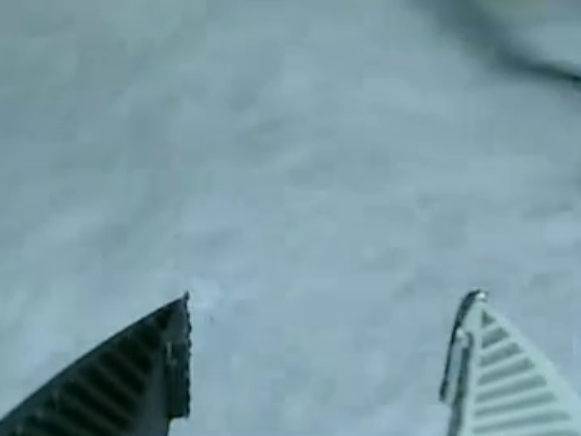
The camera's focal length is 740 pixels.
Is it more than 9 cm from the camera to the spot at pixel 84,28?
A) No B) Yes
B

how far away is the spot at pixel 495,127 from the camera in this shot
A) 39 cm B) 12 cm C) 6 cm D) 21 cm
D

How far back from the lens is the spot at pixel 243,64?
A) 21 cm B) 11 cm C) 6 cm D) 3 cm
A

